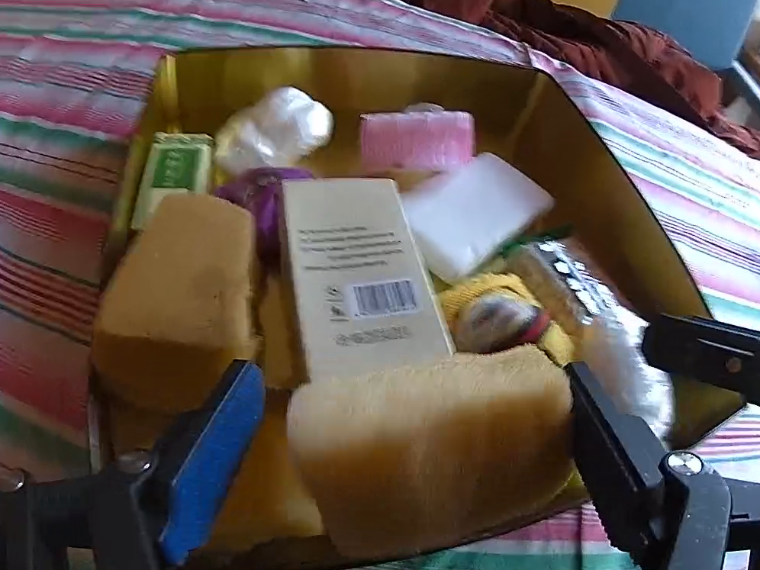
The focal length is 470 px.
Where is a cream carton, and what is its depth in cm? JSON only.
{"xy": [361, 278], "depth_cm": 17.1}
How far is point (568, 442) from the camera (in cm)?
10.1
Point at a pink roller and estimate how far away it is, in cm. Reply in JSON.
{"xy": [418, 140], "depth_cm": 26.7}
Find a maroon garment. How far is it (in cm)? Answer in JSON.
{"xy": [563, 18], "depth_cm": 59.1}
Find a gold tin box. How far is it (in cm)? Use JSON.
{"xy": [632, 194], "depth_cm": 26.4}
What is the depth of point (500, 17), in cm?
57.8
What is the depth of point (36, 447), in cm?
14.0
